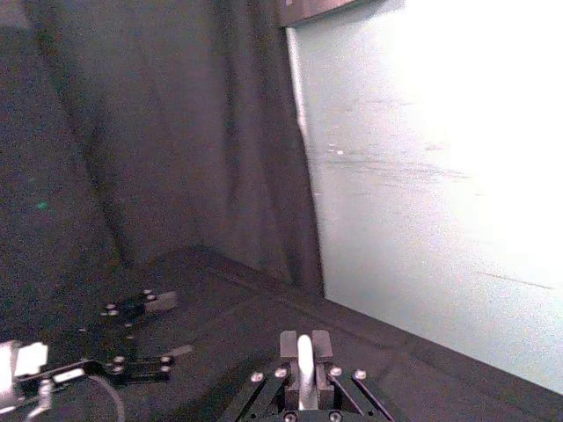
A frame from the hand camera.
**Is the dark curtain located at column 159, row 132 at less than 60 in from the camera? Yes or no?**
Yes

**Note to self: check how much farther pixel column 248, row 74 is from the camera than the spoon handle located at column 305, row 367. I need it in inches.**
25.7 in

**Measure pixel column 464, row 200 to the spoon handle located at column 305, row 367, straight line. I need it in inches.**
24.2 in

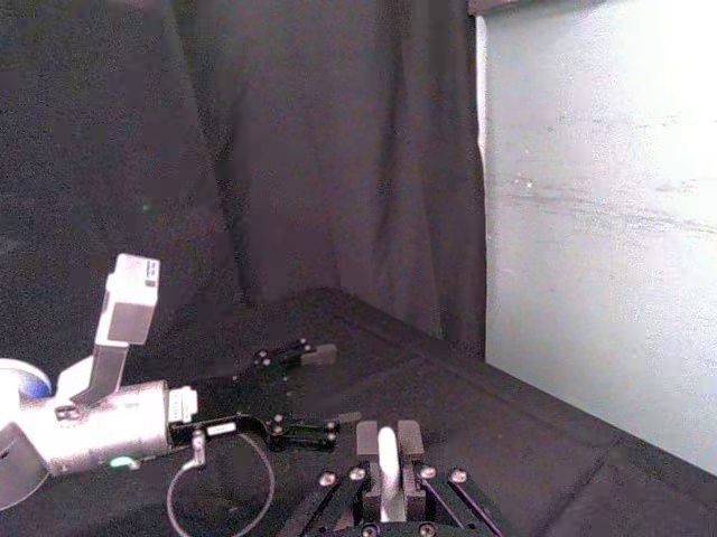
**Is the spoon handle located at column 387, row 464 at less than 13 in from the camera? Yes or no?**
Yes

**Note to self: check how much farther pixel column 674, row 317 is from the camera than pixel column 154, row 292. I need it in inches.**
15.6 in

**Measure the spoon handle located at column 387, row 464 to pixel column 391, row 81, straight line. I need it in inches.**
29.7 in

